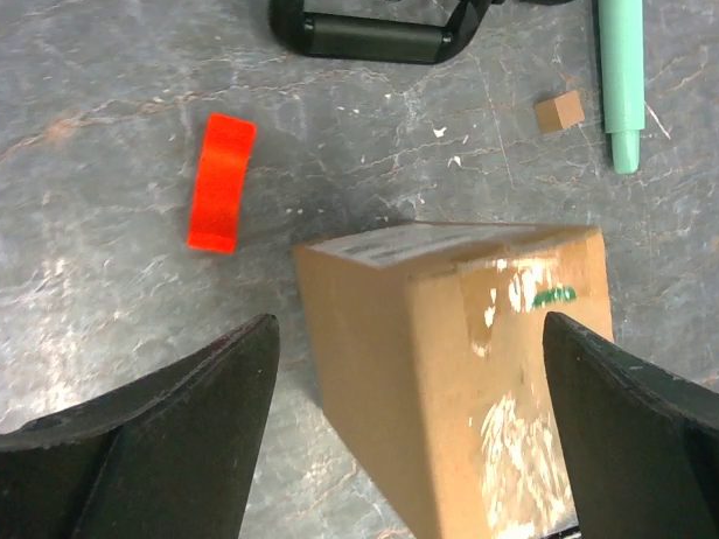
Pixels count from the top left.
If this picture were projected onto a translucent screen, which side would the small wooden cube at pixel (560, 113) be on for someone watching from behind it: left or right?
left
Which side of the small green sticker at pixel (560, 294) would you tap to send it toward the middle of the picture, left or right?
right
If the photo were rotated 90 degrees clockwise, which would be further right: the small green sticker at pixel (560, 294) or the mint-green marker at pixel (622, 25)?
the mint-green marker
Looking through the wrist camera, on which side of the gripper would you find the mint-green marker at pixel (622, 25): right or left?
right
